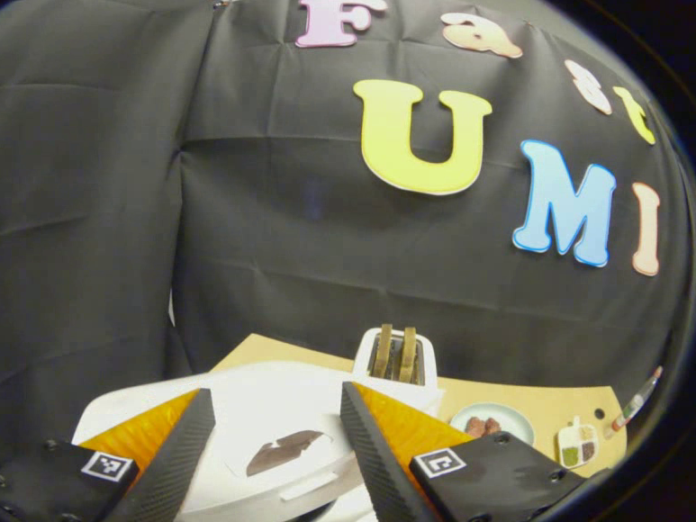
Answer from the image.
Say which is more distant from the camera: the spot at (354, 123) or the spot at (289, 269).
the spot at (289, 269)
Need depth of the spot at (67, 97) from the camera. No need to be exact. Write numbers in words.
thirty-one centimetres
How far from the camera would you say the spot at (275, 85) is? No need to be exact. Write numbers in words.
sixty-three centimetres
